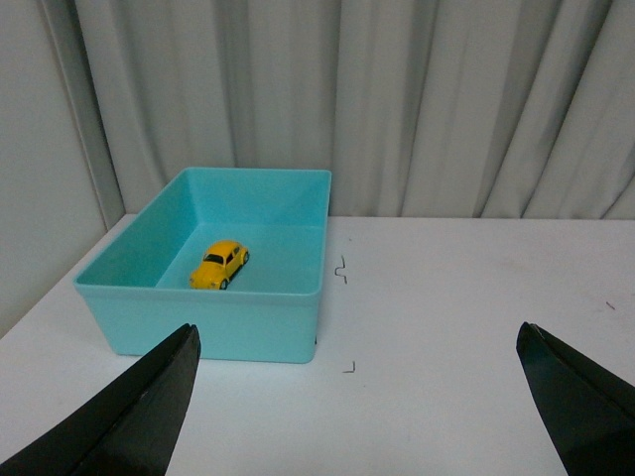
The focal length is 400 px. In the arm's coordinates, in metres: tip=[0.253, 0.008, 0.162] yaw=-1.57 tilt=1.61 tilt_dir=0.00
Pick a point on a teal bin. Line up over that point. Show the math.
Teal bin: pixel (298, 297)
Where the gripper would land: below the image
Offset right in the image ≈ -0.022 m
Offset up in the image ≈ 0.214 m
Image right, in the arm's axes = (cos(yaw), sin(yaw)) = (cos(-1.57), sin(-1.57)) = (0.001, -1.000)
Image up, in the arm's axes = (-sin(yaw), cos(yaw)) = (1.000, 0.001)
Move = offset right × image right + offset up × image up = -0.022 × (0.001, -1.000) + 0.214 × (1.000, 0.001) = (0.214, 0.022) m
New position = tip + move = (0.253, 0.008) + (0.214, 0.022) = (0.467, 0.030) m
Length of the move = √(0.214² + 0.022²) = 0.215 m
Lined up to begin with (within 0.02 m)? 0.215 ≥ 0.02, so no
